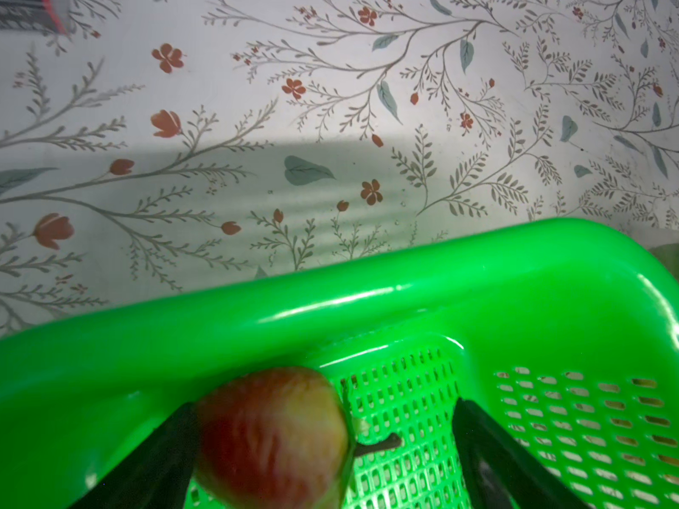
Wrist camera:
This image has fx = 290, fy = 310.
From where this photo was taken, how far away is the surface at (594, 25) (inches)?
12.6 in.

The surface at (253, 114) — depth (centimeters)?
17.4 cm.

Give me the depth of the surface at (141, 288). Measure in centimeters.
13.8 cm.

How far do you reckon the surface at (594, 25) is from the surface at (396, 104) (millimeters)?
286 mm.

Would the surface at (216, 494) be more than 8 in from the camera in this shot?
No.

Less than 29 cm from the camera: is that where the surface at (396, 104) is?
Yes.

